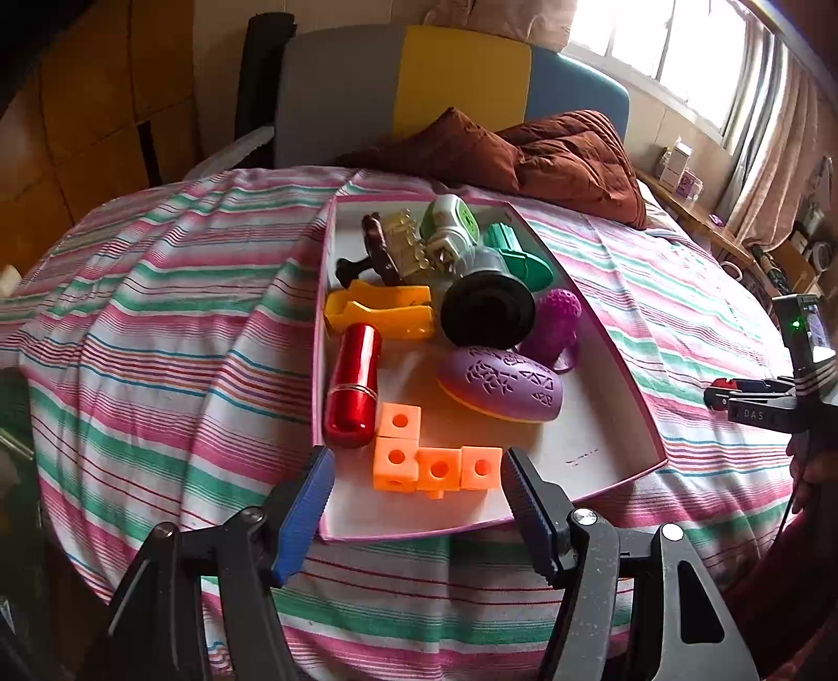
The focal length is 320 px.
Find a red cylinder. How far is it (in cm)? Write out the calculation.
Position in the image: (353, 386)
Endpoints: (330, 383), (376, 387)
Apparent span = √((376 - 330)² + (387 - 383)²) = 46 px
Real span ≈ 2.4 cm
Depth = focal length · real span / apparent span = 320 · 2.4 / 46 = 16.7 cm
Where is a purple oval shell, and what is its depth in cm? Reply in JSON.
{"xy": [502, 384], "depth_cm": 16.3}
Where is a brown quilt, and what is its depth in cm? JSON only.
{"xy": [563, 159], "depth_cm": 39.1}
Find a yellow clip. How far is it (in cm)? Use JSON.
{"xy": [399, 313], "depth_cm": 18.9}
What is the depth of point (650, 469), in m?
0.135
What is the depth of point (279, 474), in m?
0.150
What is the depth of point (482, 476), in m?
0.140
